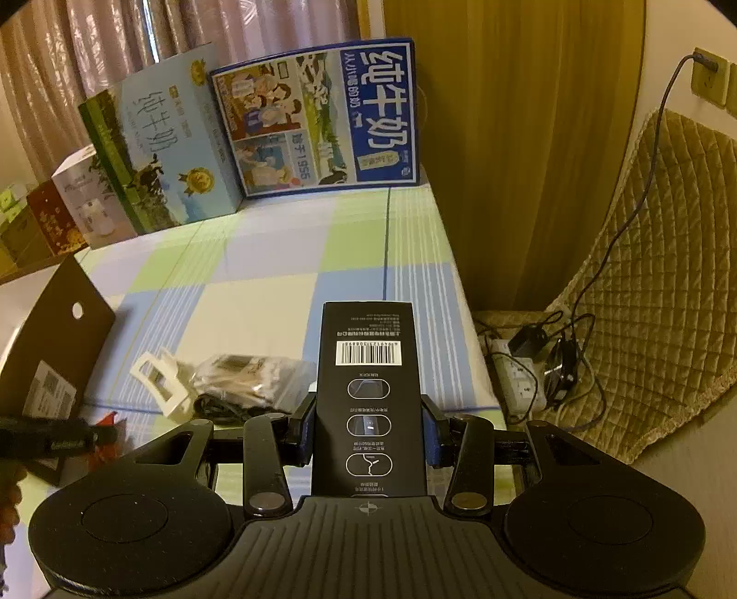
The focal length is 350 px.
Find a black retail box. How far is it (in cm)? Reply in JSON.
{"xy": [369, 450], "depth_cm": 11.0}
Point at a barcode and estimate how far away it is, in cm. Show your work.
Position in the image: (349, 352)
Edge pixels: (336, 352), (400, 352)
Size in the image = 400 - 336 = 64 px
Actual size ≈ 2.5 cm
Distance from the camera = focal length * actual size / size in the image = 350 * 2.5 / 64 = 13.7 cm
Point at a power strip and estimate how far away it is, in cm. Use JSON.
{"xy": [518, 385], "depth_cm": 57.0}
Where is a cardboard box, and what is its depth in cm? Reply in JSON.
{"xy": [88, 188], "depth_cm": 41.4}
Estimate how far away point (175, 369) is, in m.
0.28
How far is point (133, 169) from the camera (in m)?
0.41
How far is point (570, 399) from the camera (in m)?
0.57
